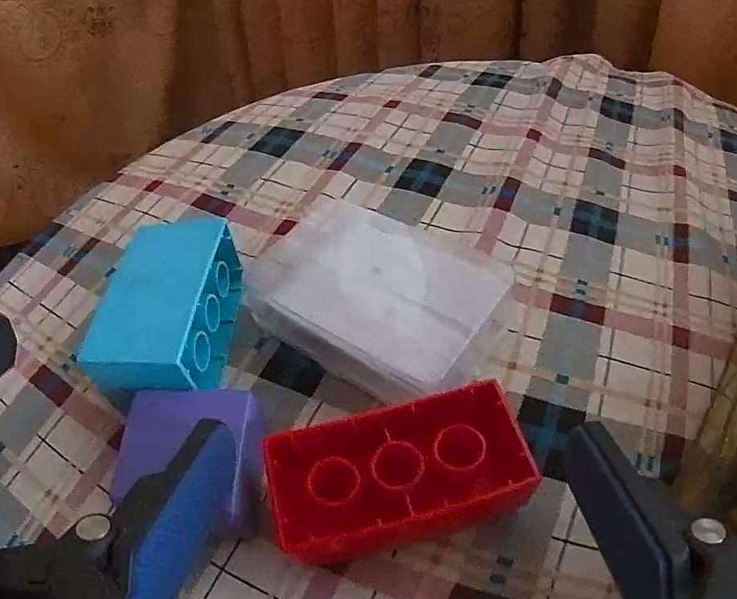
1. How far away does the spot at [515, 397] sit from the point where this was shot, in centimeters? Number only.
14.7
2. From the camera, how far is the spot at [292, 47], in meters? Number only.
0.773
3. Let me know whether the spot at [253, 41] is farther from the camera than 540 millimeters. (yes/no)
yes
